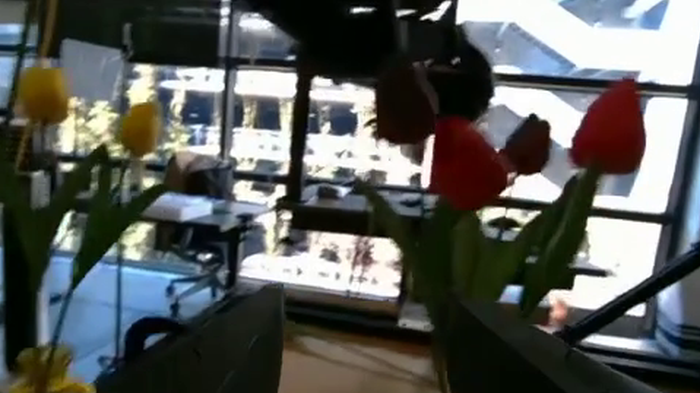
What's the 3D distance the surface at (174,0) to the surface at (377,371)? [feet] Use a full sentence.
The surface at (377,371) lies at a distance from the surface at (174,0) of about 11.4 feet.
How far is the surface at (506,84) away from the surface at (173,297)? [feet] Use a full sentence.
Taking depth into account, the surface at (506,84) and the surface at (173,297) are 9.1 feet apart.
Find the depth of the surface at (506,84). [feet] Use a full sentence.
Seen from the camera, the surface at (506,84) lies at a depth of 11.2 feet.
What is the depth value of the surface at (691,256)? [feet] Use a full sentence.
The camera depth at the surface at (691,256) is 2.2 feet.
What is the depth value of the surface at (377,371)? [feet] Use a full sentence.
From where the picture was taken, the surface at (377,371) is about 2.0 feet away.
